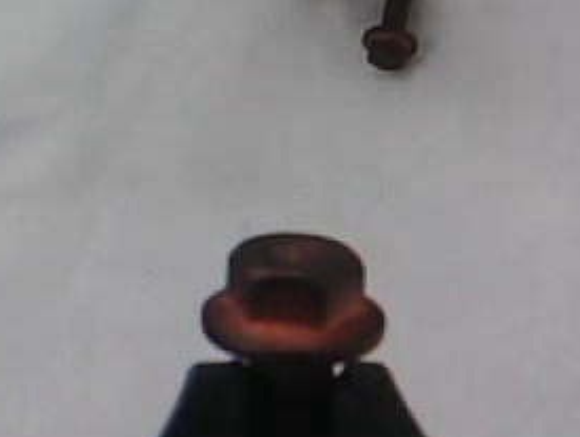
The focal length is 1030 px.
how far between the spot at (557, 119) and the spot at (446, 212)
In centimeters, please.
Approx. 4.8 cm

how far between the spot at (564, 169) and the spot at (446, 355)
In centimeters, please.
Approx. 7.1 cm

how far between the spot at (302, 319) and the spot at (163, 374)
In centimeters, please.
Approx. 25.2 cm

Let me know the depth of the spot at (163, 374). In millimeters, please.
Approx. 350 mm

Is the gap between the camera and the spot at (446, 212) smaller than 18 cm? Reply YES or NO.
NO

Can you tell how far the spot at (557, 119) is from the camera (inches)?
Approx. 13.3 in

